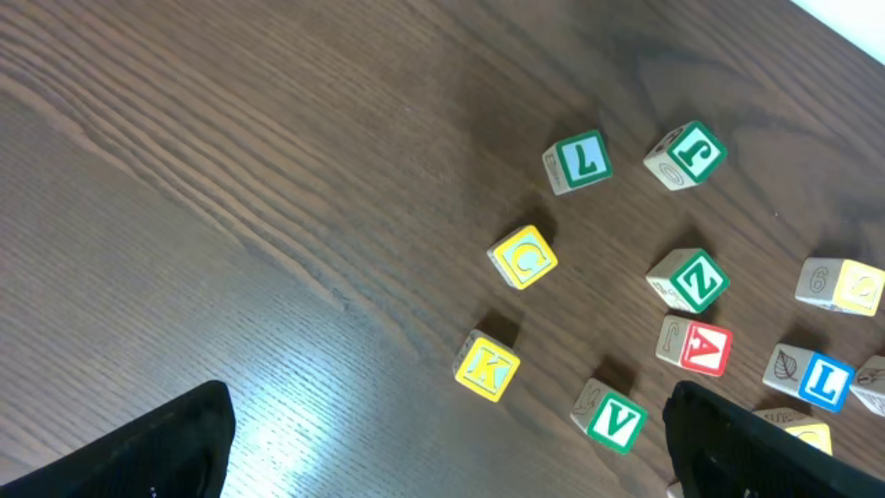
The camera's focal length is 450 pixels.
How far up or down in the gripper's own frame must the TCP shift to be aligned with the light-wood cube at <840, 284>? 7.3 cm down
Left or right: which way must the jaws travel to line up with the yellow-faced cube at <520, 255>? Right
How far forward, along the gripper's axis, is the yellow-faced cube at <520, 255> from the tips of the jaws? 17.3 cm
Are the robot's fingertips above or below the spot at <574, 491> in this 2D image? Above
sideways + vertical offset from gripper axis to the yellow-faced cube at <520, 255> 4.5 cm to the right / 5.1 cm down
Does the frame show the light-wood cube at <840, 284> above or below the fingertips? Above
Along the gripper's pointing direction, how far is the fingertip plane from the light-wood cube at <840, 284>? 17.6 cm
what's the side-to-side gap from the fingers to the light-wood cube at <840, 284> 25.2 cm to the right
